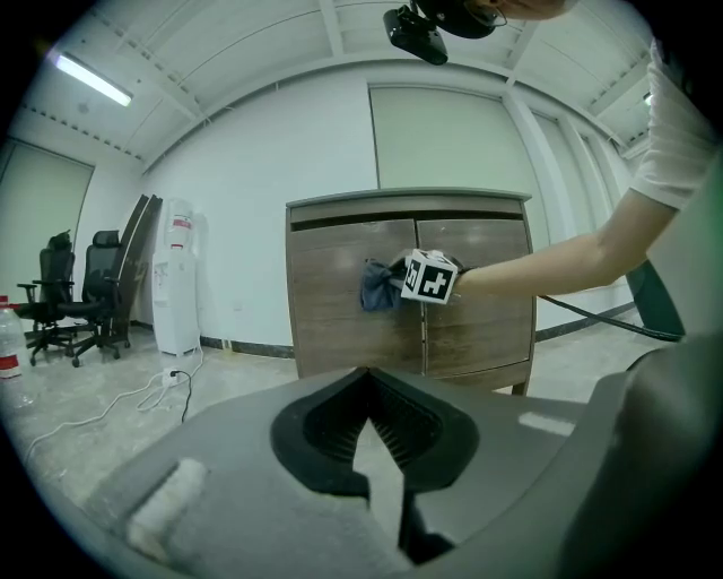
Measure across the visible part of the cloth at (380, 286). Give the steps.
Real size ≈ 12.2 cm
Opposite edges: (380, 262), (380, 310)
Apparent size = 310 - 262 = 48 px
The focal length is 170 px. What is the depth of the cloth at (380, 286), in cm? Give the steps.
Depth = focal length · real size / apparent size = 170 · 12.2 / 48 = 43.2 cm
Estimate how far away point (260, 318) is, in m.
1.083
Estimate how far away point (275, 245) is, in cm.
106.1
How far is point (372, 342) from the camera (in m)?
0.454
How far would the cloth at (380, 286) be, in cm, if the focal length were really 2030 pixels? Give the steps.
Depth = focal length · real size / apparent size = 2030 · 12.2 / 48 = 516.0 cm
